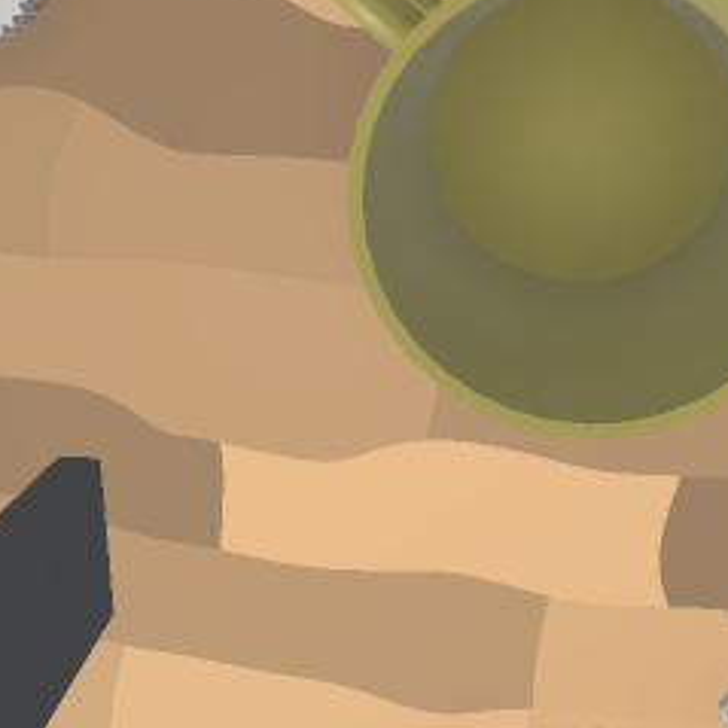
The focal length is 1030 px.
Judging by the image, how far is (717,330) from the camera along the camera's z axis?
0.702 ft

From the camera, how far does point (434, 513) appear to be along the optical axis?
0.330 metres

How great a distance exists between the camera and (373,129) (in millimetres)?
186

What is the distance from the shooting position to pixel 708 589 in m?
0.323

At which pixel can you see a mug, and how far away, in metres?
(586, 184), 0.283 metres
